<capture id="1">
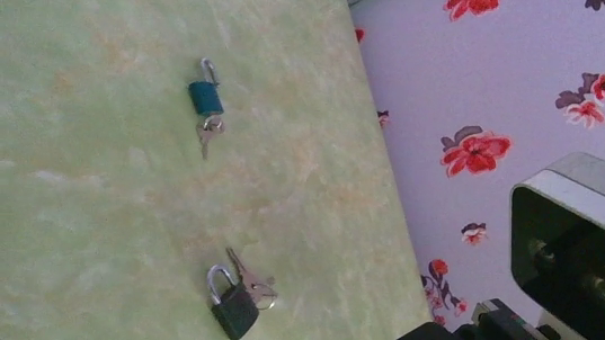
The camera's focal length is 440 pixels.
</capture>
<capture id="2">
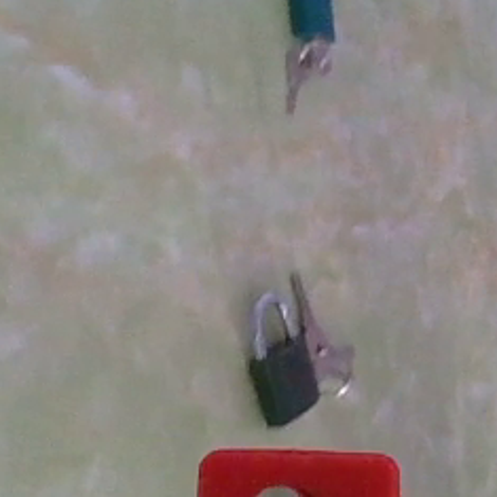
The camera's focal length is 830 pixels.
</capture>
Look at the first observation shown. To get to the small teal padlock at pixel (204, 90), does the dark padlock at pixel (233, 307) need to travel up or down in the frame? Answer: up
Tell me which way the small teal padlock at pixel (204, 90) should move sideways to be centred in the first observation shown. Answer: right
